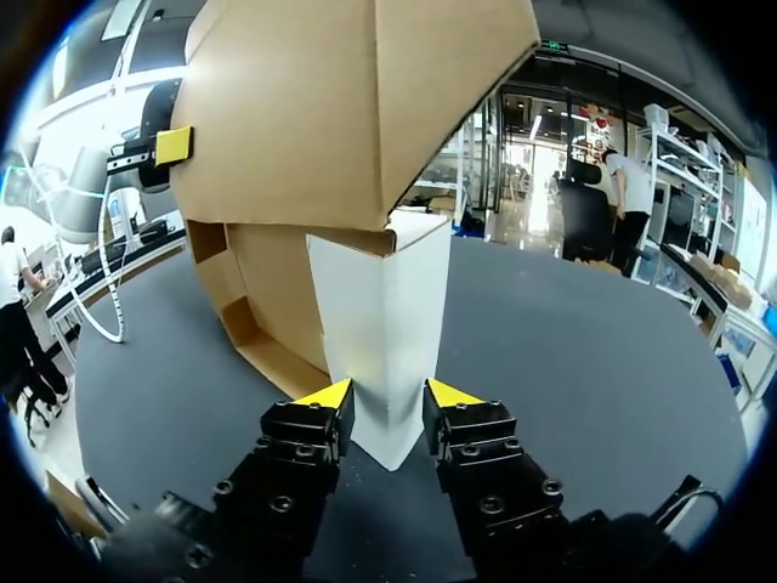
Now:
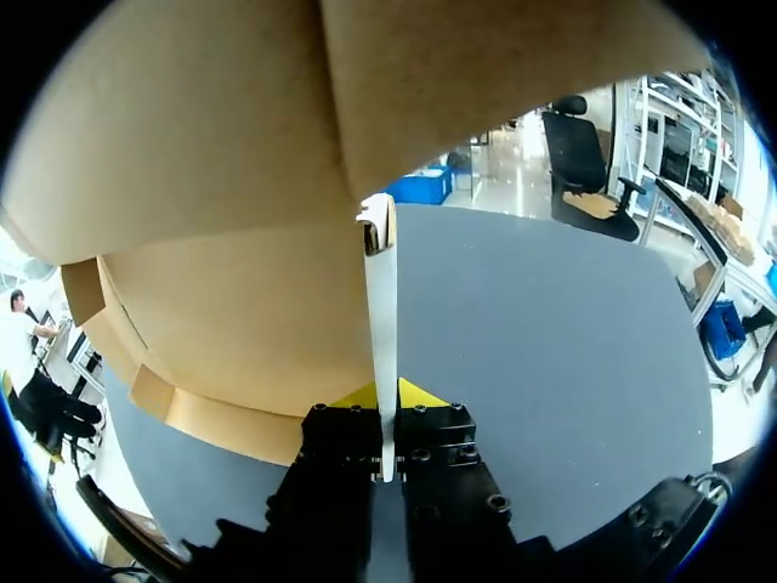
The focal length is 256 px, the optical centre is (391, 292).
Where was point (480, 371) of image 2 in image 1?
[566, 367]
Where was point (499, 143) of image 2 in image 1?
[507, 214]
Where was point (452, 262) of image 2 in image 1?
[511, 283]
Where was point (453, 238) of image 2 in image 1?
[506, 265]
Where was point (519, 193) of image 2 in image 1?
hidden
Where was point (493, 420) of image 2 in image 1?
[591, 408]
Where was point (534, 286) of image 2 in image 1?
[587, 306]
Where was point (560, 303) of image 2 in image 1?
[610, 320]
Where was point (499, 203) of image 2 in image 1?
hidden
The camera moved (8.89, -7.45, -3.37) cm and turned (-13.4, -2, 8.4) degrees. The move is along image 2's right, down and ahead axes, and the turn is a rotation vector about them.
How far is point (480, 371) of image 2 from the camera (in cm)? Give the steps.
Same point in image 1: (566, 367)
Lens distortion: too large to triangulate
Depth ≈ 22.3 cm
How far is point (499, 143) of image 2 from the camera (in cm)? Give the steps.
Same point in image 1: (507, 214)
Lens distortion: too large to triangulate
Depth ≈ 356.2 cm
